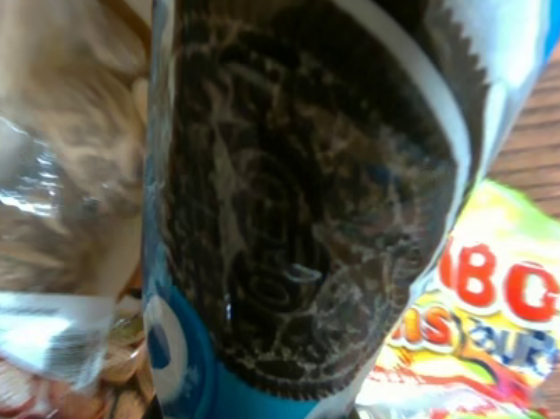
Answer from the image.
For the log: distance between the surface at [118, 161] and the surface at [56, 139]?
about 2.2 centimetres
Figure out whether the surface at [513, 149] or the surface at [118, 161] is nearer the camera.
the surface at [118, 161]
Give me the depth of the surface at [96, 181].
about 15.6 centimetres
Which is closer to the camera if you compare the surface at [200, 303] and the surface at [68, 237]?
the surface at [200, 303]
